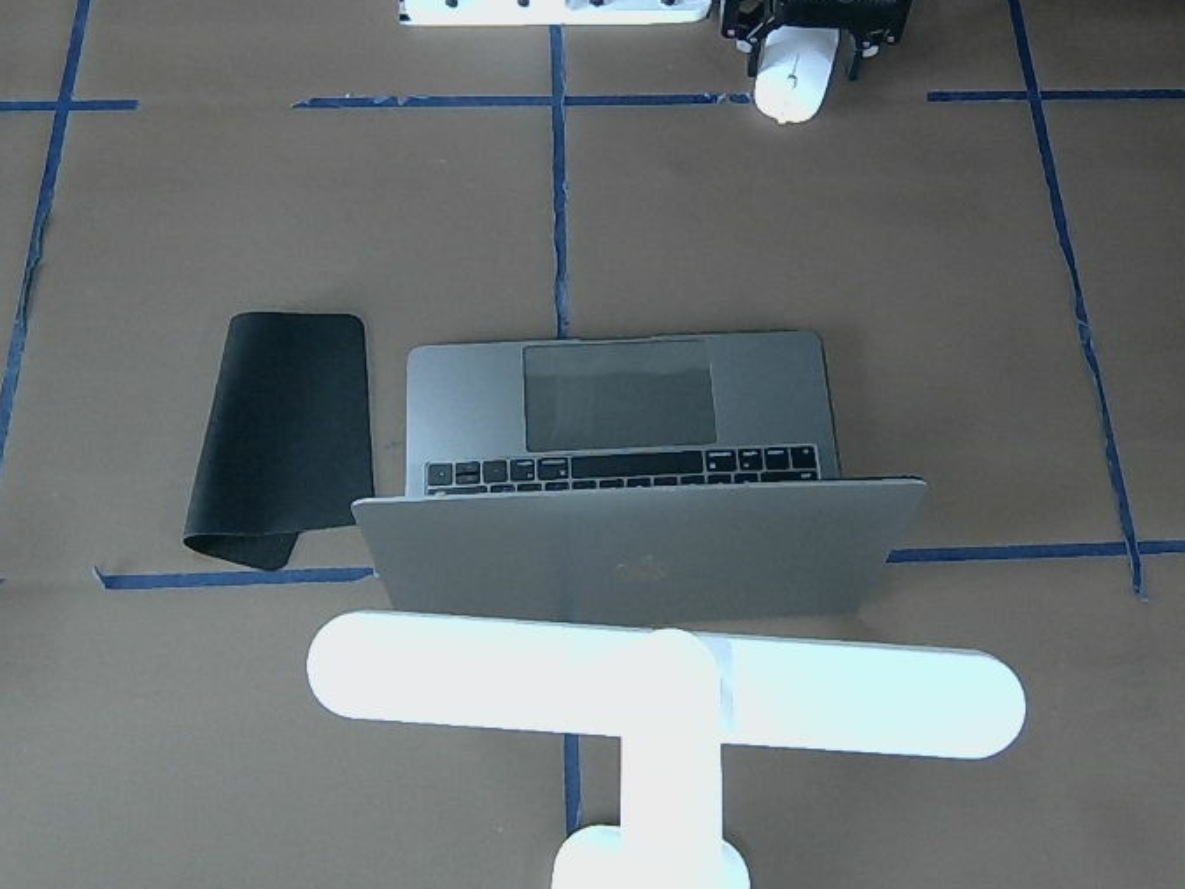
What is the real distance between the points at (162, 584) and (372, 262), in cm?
28.3
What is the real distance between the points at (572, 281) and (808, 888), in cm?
46.1
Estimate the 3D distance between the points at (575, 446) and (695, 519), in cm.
22.3
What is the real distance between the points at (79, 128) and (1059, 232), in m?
0.786
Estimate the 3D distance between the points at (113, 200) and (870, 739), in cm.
74.9
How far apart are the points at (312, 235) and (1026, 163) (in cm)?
57.7
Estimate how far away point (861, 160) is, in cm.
98.4
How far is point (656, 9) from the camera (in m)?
1.027
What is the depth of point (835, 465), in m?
0.872
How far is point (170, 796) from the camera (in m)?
0.762
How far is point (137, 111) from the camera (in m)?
0.970
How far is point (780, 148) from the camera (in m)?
0.989
